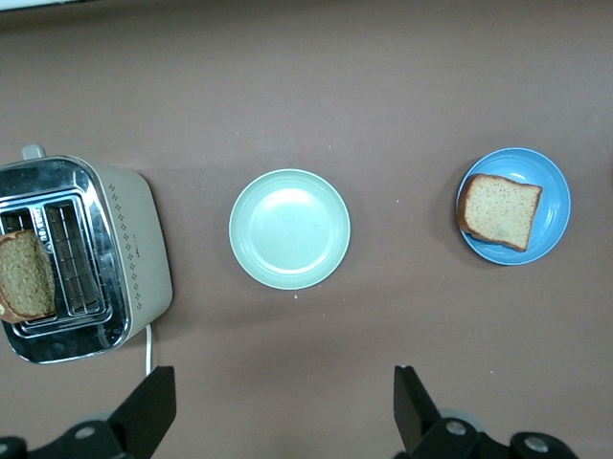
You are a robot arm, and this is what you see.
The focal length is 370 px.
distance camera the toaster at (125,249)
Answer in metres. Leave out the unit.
0.472
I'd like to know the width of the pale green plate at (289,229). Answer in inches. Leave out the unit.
7.8
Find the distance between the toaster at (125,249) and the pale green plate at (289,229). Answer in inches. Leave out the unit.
10.0
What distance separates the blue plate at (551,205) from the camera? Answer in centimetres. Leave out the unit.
63.4
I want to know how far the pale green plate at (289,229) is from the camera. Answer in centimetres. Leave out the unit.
62.5
